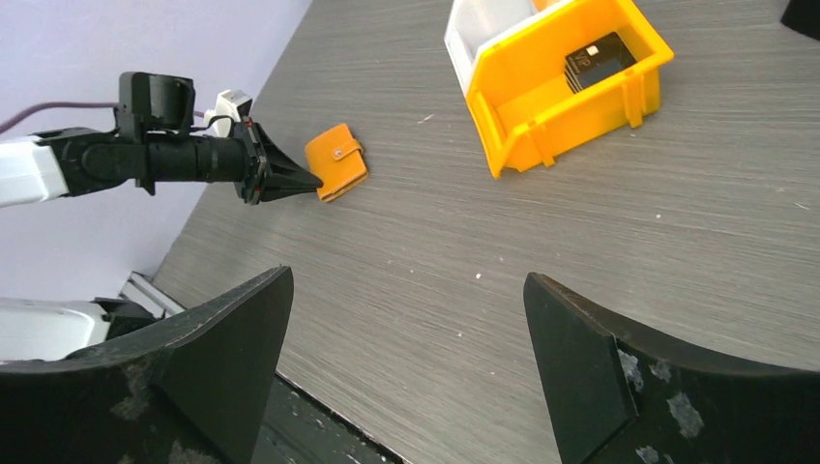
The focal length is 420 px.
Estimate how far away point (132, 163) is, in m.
0.433
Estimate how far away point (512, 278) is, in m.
0.410
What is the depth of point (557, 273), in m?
0.391
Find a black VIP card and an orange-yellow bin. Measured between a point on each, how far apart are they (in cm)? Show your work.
Black VIP card: at (601, 58), depth: about 42.1 cm
Orange-yellow bin: at (537, 120), depth: about 37.4 cm
Offset in the image plane: about 11.1 cm
Depth offset = 42.1 - 37.4 = 4.7 cm
Straight-line distance = sqrt(offset in the image plane^2 + depth offset^2) = sqrt(11.1^2 + 4.7^2) = 12.1 cm
